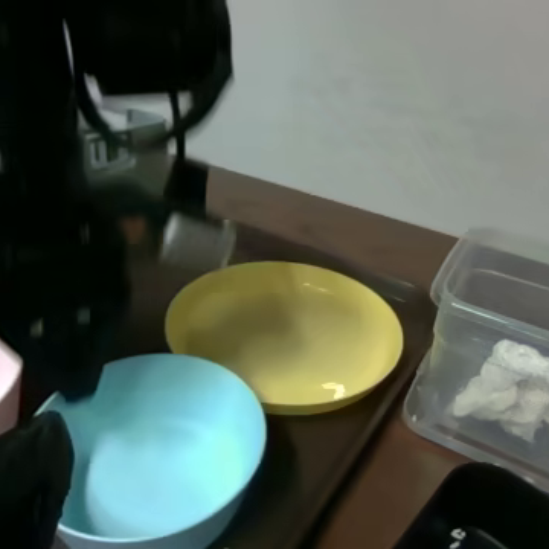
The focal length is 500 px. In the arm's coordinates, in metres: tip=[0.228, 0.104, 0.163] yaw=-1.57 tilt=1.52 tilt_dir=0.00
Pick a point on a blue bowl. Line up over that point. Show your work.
Blue bowl: pixel (168, 426)
Spot straight below the gripper: below the image
Error right in the image ≈ -0.075 m
Error up in the image ≈ 0.157 m
Image right, in the arm's axes = (cos(yaw), sin(yaw)) = (cos(-1.57), sin(-1.57)) = (0.001, -1.000)
Image up, in the arm's axes = (-sin(yaw), cos(yaw)) = (1.000, 0.001)
Move = error right × image right + error up × image up = -0.075 × (0.001, -1.000) + 0.157 × (1.000, 0.001) = (0.157, 0.075) m
New position = tip + move = (0.228, 0.104) + (0.157, 0.075) = (0.385, 0.179) m
Length of the move = √(0.157² + 0.075²) = 0.174 m
Already lined up (within 0.02 m)? 0.174 ≥ 0.02, so no
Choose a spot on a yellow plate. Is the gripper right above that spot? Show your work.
Yellow plate: pixel (284, 321)
Spot straight below the gripper: below the image
Error right in the image ≈ -0.009 m
Error up in the image ≈ 0.283 m
Image right, in the arm's axes = (cos(yaw), sin(yaw)) = (cos(-1.57), sin(-1.57)) = (0.001, -1.000)
Image up, in the arm's axes = (-sin(yaw), cos(yaw)) = (1.000, 0.001)
Move = error right × image right + error up × image up = -0.009 × (0.001, -1.000) + 0.283 × (1.000, 0.001) = (0.283, 0.009) m
New position = tip + move = (0.228, 0.104) + (0.283, 0.009) = (0.511, 0.113) m
Length of the move = √(0.283² + 0.009²) = 0.283 m
Lined up (within 0.02 m)? 0.283 ≥ 0.02, so no
